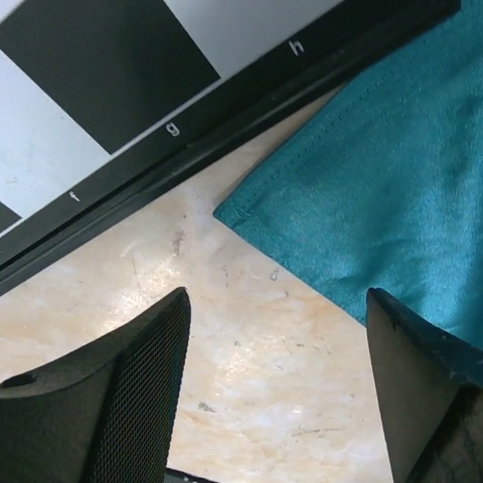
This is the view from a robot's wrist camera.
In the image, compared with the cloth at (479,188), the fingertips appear lower.
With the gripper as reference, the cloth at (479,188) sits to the right.
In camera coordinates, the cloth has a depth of 14.5 cm.
